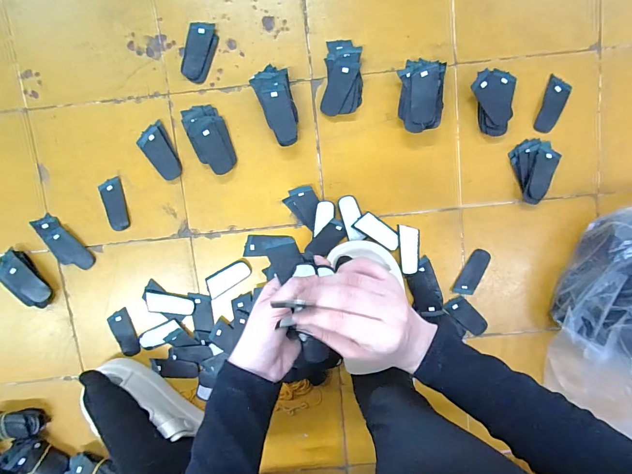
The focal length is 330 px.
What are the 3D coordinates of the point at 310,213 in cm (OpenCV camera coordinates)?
(-0.7, -3.5, 48.2)

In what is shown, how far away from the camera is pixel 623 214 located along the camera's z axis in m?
0.459

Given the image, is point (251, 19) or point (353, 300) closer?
point (353, 300)

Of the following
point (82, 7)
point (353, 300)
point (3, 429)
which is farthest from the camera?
point (3, 429)

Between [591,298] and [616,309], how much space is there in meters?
0.041

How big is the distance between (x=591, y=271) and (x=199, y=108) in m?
0.582

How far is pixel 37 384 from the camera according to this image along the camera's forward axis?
0.517 meters

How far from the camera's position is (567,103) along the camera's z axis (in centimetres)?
46.4

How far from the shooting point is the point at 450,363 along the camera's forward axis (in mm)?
345

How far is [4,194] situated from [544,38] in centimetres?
87.5

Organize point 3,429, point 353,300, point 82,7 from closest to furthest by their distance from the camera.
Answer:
1. point 353,300
2. point 82,7
3. point 3,429

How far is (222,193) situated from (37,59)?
0.975 ft

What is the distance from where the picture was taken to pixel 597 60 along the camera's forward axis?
1.490 ft

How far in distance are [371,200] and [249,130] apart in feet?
0.660

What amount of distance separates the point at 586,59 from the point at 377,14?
0.292m

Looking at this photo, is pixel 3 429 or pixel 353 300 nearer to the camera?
pixel 353 300

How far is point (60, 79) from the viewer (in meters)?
0.449

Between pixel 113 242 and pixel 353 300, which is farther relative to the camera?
pixel 113 242

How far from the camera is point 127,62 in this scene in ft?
1.472

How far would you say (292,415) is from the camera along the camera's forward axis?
1.709 ft

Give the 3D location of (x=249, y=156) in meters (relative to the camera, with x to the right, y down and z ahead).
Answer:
(-0.094, -0.114, 0.474)

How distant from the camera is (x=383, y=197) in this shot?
485 mm

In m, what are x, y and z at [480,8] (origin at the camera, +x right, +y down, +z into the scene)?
(0.222, -0.309, 0.449)
